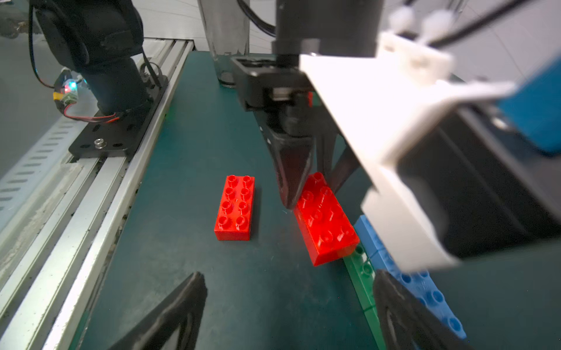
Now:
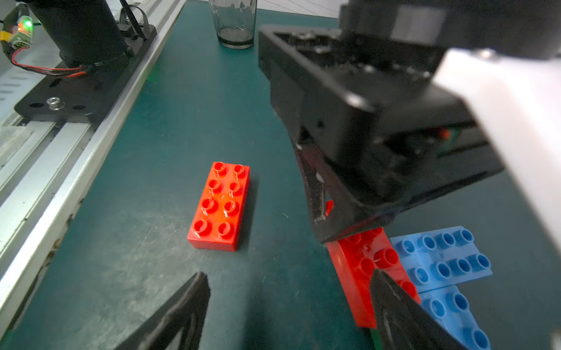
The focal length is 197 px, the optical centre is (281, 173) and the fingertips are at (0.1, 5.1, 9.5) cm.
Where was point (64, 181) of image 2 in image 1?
[112, 202]
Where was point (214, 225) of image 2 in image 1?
[233, 219]
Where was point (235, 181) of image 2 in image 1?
[245, 188]
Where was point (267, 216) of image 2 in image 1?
[271, 213]
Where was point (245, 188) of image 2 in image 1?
[253, 192]
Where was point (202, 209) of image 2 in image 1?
[223, 208]
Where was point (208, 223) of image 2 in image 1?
[228, 218]
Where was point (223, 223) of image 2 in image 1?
[239, 217]
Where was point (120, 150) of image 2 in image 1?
[152, 174]
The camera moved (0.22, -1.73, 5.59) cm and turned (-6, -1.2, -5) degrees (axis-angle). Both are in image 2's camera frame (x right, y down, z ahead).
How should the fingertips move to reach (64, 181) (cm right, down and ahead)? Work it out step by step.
In image 1: (112, 202)
Lens distortion: small
Without the rotation = (112, 202) rotated by (6, 1.2, 5) degrees = (119, 167)
Disparity in x = 119 - 64 = 55 px
Pixels from centre = 119 - 281 = -162 px
Depth = (focal length · move right - pixels from centre · move ahead) / disparity = (197 · 0.22 - (-162) · 5.59) / 55 = (43.34 - (-905.58)) / 55 = 948.92 / 55 = 17.3 cm
Right of the camera = (x - centre x) · depth / focal length = (64 - 281) · 17.3 / 197 = -19.1 cm
Down from the camera = (y - centre y) · depth / focal length = (181 - 173) · 17.3 / 197 = 0.7 cm
Offset = (right, down, depth) - fingertips = (-19.1, 0.7, 17.3) - (0.1, 5.1, 9.5) = (-19.2, -4.4, 7.8) cm
Between the fingers? no
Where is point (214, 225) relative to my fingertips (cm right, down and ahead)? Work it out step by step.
In image 1: (233, 219)
Lens distortion: small
Without the rotation = (233, 219) rotated by (6, 1.2, 5) degrees = (235, 193)
Disparity in y = 193 - 225 = -32 px
Pixels from centre = 193 - 173 = 20 px
Depth = (focal length · move down - pixels from centre · move ahead) / disparity = (197 · (-1.73) - 20 · 5.59) / (-32) = (-340.81 - 111.8) / (-32) = -452.61 / (-32) = 14.1 cm
Right of the camera ≈ -4.9 cm
Down from the camera ≈ 3.5 cm
Offset = (right, down, depth) - fingertips = (-4.9, 3.5, 14.1) - (0.1, 5.1, 9.5) = (-5.0, -1.6, 4.6) cm
Between the fingers? no
